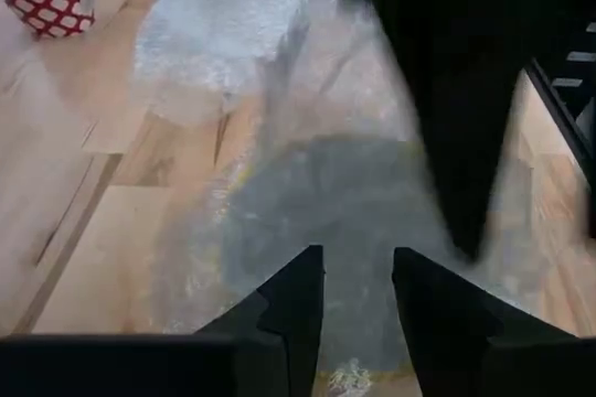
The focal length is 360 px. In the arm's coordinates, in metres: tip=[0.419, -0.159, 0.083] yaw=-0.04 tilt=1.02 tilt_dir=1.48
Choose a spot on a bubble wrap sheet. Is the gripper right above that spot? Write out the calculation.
Bubble wrap sheet: pixel (322, 186)
Where the gripper would land: (339, 343)
Offset right in the image ≈ -0.010 m
Offset up in the image ≈ 0.099 m
Image right, in the arm's axes = (cos(yaw), sin(yaw)) = (cos(-0.04), sin(-0.04)) = (0.999, -0.040)
Image up, in the arm's axes = (-sin(yaw), cos(yaw)) = (0.040, 0.999)
Move = offset right · image right + offset up · image up = -0.010 · (0.999, -0.040) + 0.099 · (0.040, 0.999) = (-0.006, 0.099) m
Goal = tip + move = (0.419, -0.159) + (-0.006, 0.099) = (0.413, -0.060) m
Distance to move = √((-0.006)² + 0.099²) = 0.099 m
Lined up (within 0.02 m)? 0.099 ≥ 0.02, so no
